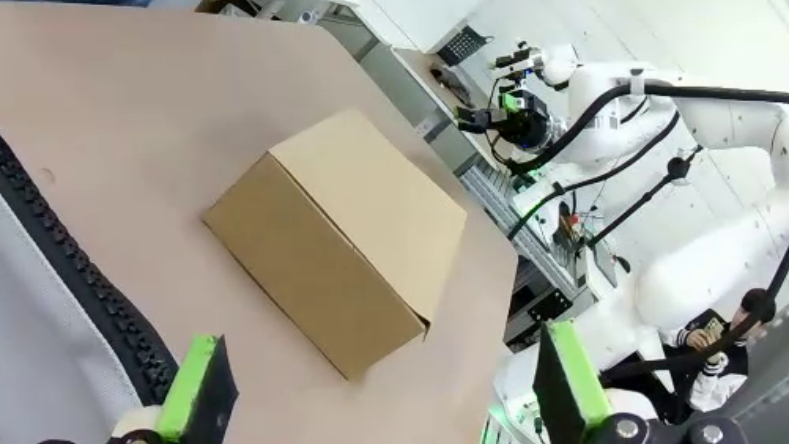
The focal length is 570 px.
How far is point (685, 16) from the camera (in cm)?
280.3
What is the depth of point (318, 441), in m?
0.38
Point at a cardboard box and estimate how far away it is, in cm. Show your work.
Position in the image: (333, 221)
Opposite edges: (268, 151), (431, 320)
Apparent size = √((431 - 268)² + (320 - 151)²) = 235 px
Real size ≈ 17.7 cm
Distance from the camera = focal length × real size / apparent size = 570 × 17.7 / 235 = 42.9 cm
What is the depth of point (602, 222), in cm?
261.2
